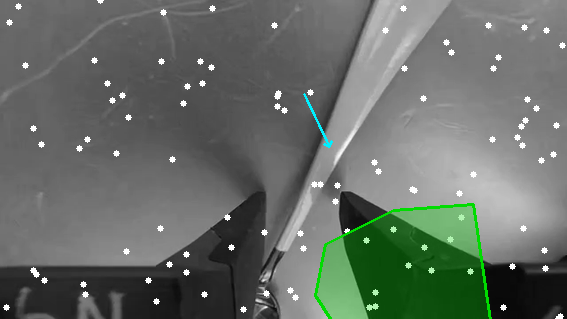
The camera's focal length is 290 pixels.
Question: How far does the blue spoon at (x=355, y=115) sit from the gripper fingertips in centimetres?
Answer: 3.7

